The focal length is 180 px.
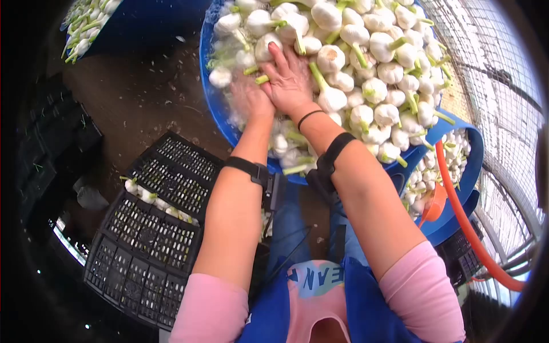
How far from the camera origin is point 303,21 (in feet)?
0.702

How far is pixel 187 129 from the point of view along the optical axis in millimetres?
923

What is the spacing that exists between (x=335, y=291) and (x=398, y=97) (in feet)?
1.224

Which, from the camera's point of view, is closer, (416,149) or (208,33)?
(208,33)

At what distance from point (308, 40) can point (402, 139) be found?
31.4 cm

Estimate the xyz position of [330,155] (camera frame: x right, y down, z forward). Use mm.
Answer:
(69, -20, 246)

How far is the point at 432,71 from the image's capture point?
0.258 metres

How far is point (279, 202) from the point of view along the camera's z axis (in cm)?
30.2

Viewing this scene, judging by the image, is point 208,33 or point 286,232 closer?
point 208,33

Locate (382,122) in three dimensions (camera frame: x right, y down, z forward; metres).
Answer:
(0.213, -0.100, 0.318)

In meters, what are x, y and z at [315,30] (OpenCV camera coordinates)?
(0.062, -0.262, 0.248)

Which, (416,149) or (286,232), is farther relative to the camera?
(286,232)

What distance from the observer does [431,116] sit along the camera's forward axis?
0.265m

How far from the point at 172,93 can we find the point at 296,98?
32.91 inches

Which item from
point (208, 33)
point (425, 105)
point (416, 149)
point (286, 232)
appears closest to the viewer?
point (208, 33)

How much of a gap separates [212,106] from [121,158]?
4.908 feet

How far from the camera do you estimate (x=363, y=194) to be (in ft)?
0.659

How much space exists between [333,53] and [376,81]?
0.358ft

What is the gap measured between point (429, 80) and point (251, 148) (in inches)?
16.55

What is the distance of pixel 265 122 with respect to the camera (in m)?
0.329

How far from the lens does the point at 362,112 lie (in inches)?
12.41

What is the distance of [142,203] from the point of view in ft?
1.812

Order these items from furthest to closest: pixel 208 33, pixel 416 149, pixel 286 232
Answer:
1. pixel 286 232
2. pixel 416 149
3. pixel 208 33
